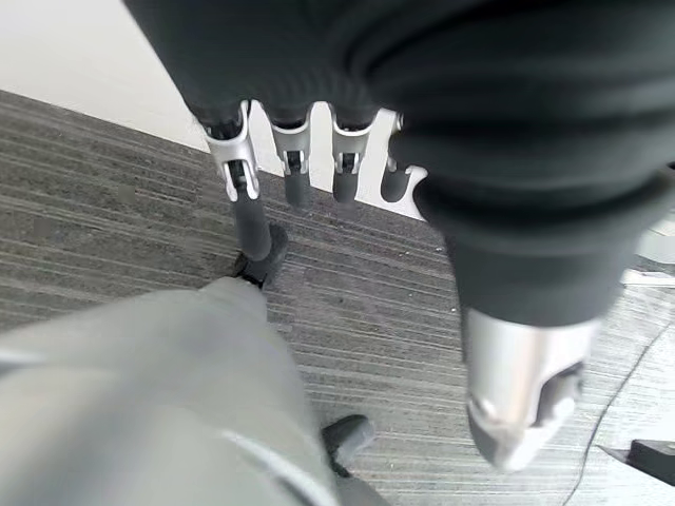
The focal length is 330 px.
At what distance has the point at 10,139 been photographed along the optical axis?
0.477 metres

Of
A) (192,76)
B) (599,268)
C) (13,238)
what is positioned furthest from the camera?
(13,238)

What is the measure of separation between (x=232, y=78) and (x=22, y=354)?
140mm

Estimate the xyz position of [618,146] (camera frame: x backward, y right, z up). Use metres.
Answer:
(-0.043, 0.036, 0.016)

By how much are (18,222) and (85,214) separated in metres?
0.087

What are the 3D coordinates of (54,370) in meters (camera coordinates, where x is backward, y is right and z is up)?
(-0.129, -0.113, -0.039)

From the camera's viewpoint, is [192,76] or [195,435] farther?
[195,435]

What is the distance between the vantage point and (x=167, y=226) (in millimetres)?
542

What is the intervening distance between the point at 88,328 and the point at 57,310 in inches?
17.80

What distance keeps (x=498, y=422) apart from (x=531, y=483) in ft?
3.189

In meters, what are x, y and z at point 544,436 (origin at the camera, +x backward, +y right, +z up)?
(-0.071, 0.044, -0.036)

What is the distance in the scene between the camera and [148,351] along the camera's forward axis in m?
0.161

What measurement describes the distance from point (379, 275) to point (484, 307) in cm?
60.1

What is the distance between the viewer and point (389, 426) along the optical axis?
2.208 ft

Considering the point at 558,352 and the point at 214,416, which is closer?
the point at 558,352

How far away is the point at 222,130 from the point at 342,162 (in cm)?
5.8

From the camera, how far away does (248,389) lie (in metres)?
0.172

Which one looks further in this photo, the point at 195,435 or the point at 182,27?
the point at 195,435

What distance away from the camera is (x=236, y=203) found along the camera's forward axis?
0.142 meters

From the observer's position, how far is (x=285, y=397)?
191 millimetres

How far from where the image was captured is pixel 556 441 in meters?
0.821

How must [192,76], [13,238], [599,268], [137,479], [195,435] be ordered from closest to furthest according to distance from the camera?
[599,268]
[192,76]
[137,479]
[195,435]
[13,238]

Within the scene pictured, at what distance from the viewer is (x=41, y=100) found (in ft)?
1.611
